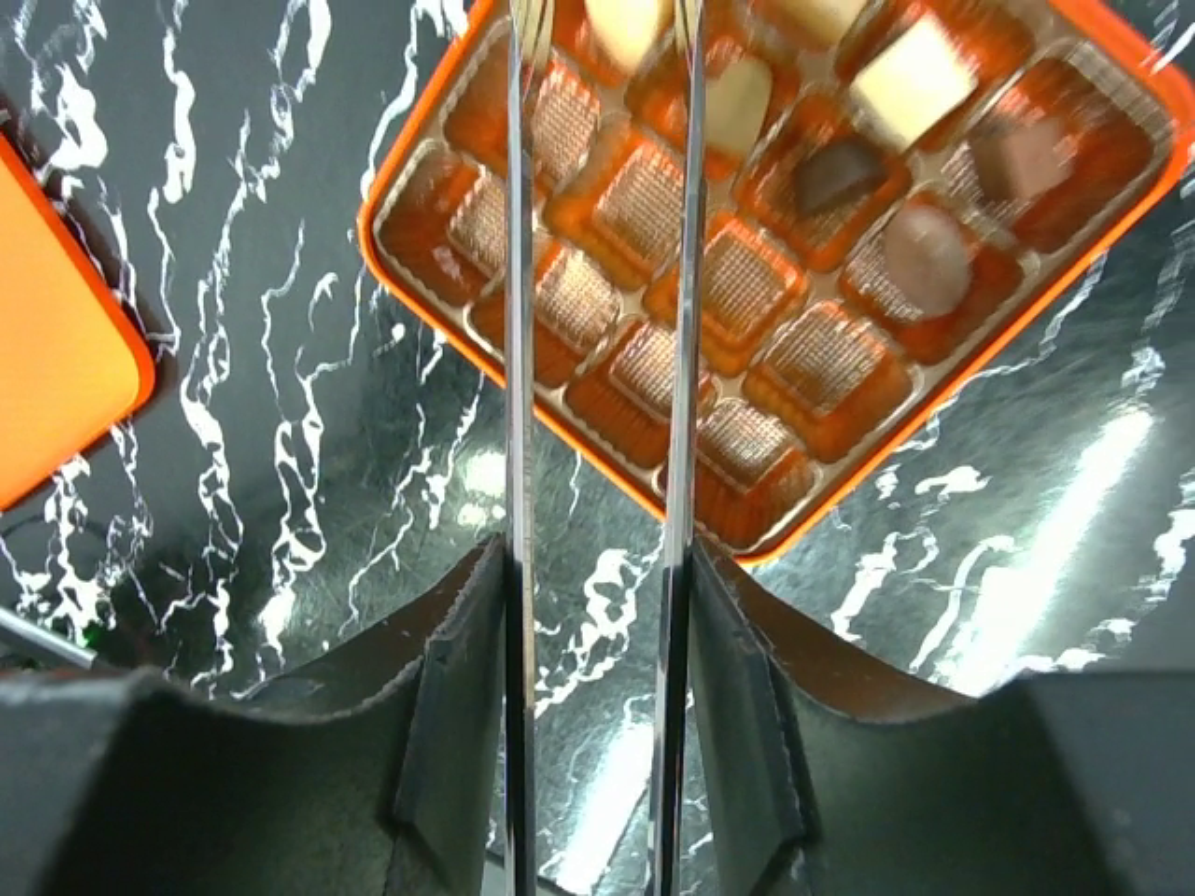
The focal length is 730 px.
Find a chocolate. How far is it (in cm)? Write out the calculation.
Pixel: (927, 256)
Opposite edges: (890, 220), (964, 294)
Size in the image = √((964 - 890)² + (294 - 220)²) = 105 px
Physical size ≈ 3.4 cm
Depth = focal length × physical size / size in the image = 730 × 3.4 / 105 = 23.6 cm
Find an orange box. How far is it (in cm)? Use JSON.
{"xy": [828, 372], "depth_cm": 27.1}
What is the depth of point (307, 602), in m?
0.375
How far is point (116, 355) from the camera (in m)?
0.348
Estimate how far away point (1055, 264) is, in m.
0.202
